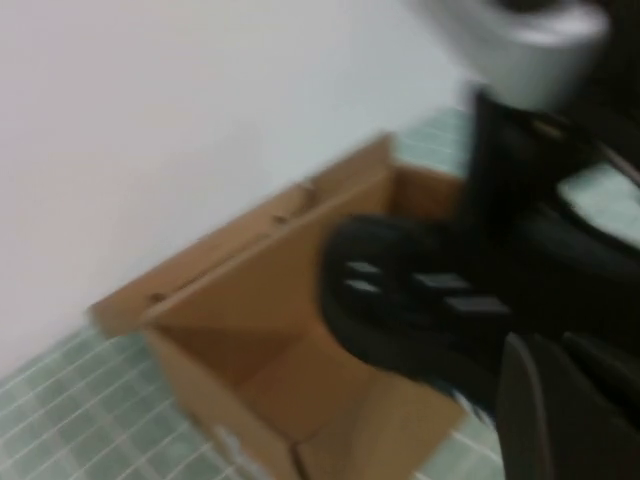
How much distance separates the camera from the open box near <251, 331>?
58 centimetres.
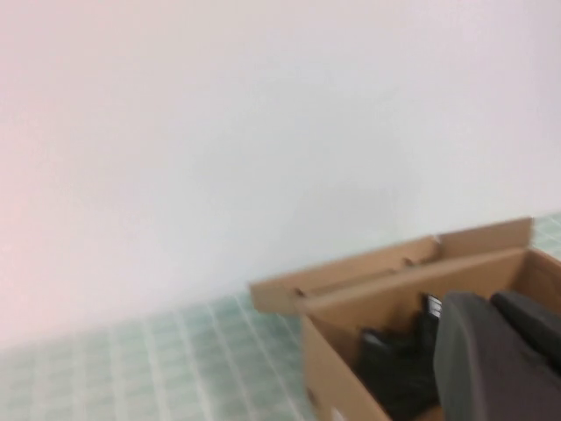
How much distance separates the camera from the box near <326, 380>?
53 centimetres.
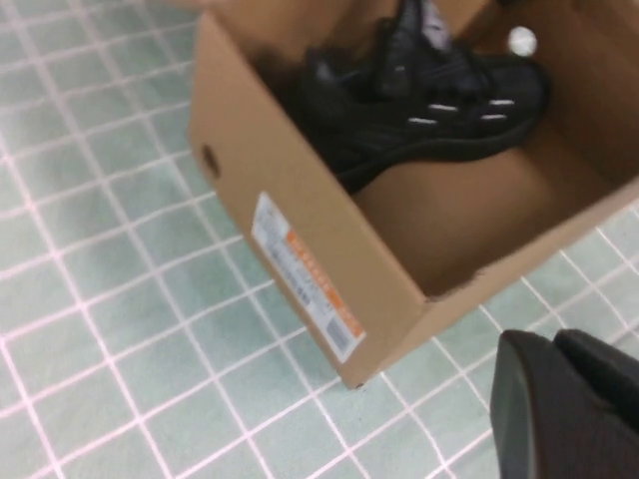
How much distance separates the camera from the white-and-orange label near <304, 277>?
35 centimetres.
